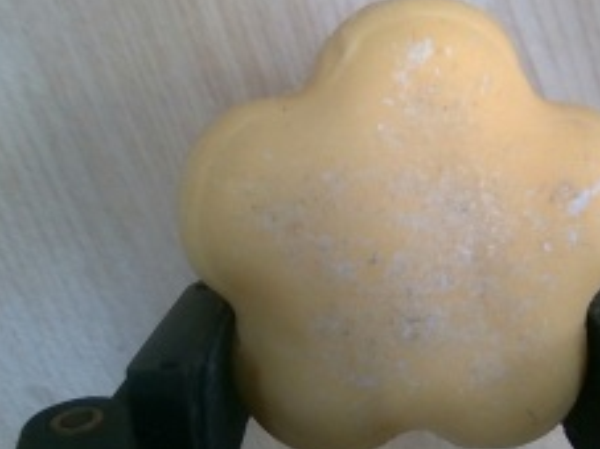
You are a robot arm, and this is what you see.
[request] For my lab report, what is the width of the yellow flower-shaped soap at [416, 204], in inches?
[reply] The yellow flower-shaped soap at [416, 204]: about 2.5 in.
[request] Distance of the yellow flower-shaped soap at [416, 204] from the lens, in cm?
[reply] 7.2 cm from the camera.
